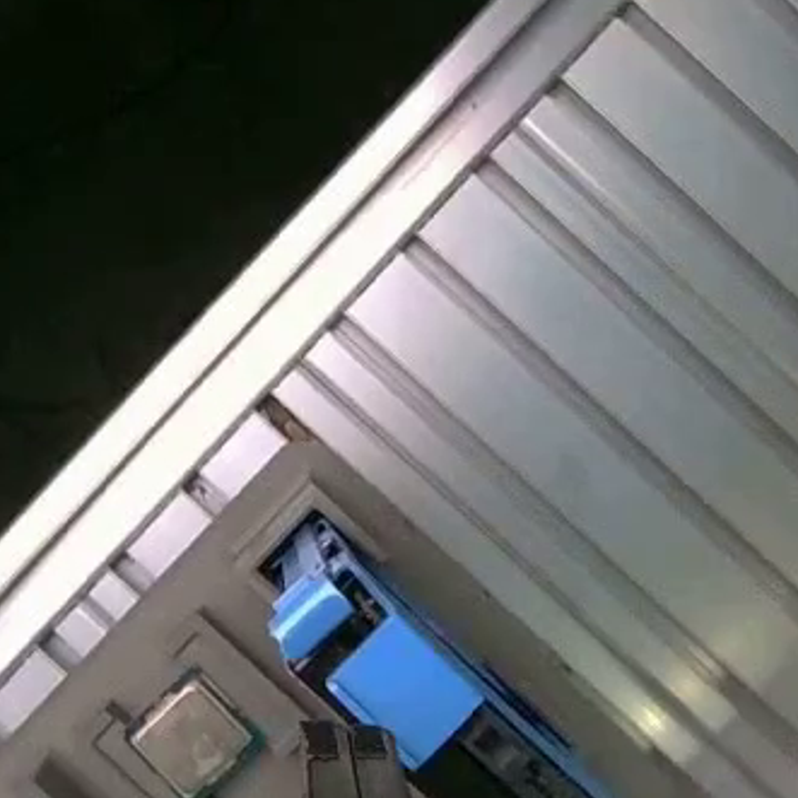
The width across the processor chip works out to 3.7 cm.
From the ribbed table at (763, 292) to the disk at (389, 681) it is 24.5 cm.
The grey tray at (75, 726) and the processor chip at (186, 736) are 4.3 cm apart.
